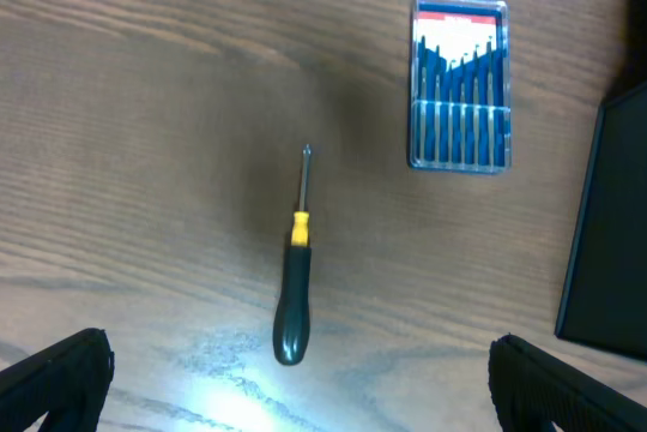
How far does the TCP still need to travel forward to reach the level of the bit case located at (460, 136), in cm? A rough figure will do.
21
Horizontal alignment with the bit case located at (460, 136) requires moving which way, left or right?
right
